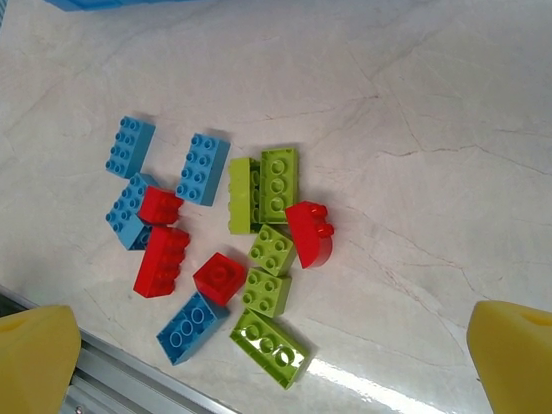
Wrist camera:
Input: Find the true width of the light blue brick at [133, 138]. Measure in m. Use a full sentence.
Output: To fit around the light blue brick at [133, 138], the fingers should spread 0.035 m.
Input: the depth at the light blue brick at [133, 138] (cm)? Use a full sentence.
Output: The distance between the lens and the light blue brick at [133, 138] is 41.4 cm.
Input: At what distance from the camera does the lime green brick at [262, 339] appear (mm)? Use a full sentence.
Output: The lime green brick at [262, 339] lies at roughly 316 mm from the camera.
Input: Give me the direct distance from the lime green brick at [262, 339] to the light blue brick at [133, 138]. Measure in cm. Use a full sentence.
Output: The segment joining the lime green brick at [262, 339] and the light blue brick at [133, 138] has a length of 24.0 cm.
